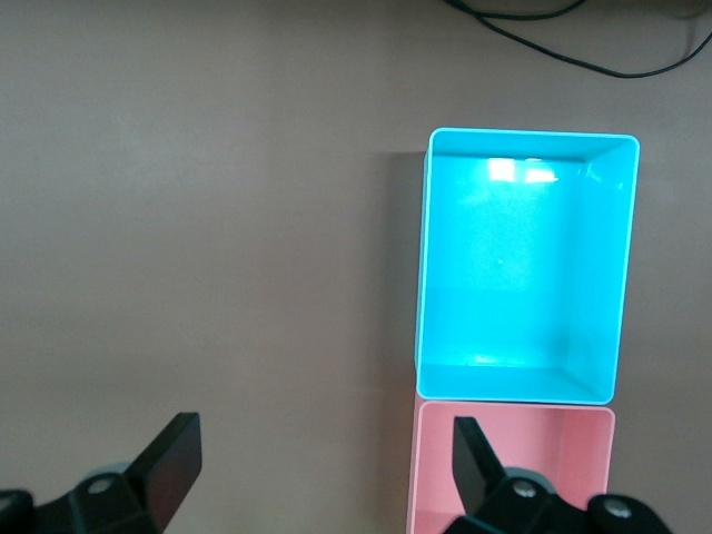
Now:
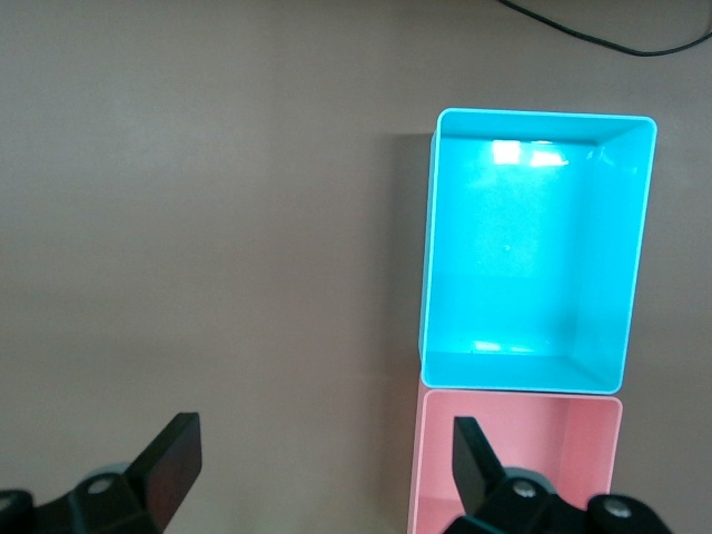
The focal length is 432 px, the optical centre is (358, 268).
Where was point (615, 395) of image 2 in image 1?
[608, 405]
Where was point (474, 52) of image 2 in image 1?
[465, 74]
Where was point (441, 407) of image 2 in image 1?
[436, 419]
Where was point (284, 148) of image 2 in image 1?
[282, 166]
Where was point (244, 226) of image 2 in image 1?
[243, 242]
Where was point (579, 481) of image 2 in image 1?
[575, 490]
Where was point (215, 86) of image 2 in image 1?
[215, 107]
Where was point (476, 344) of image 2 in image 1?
[471, 356]
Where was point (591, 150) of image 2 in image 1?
[579, 167]
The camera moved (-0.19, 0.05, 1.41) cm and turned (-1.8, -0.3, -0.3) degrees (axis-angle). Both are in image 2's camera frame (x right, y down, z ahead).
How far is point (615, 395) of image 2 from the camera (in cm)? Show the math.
In image 1: (608, 405)
Lens distortion: small
With the camera's turn undone = (608, 405) rotated by (1.8, 0.3, 0.3) degrees = (608, 392)
Shift in x = 608 - 615 = -7 px, too small to triangulate
Estimated depth ≈ 61.3 cm
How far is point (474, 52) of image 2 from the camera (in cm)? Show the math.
In image 1: (465, 74)
Lens distortion: small
With the camera's turn undone = (465, 74) rotated by (1.8, 0.3, 0.3) degrees = (470, 58)
Shift in y = 58 - 52 = 6 px, too small to triangulate
Estimated depth ≈ 55.0 cm
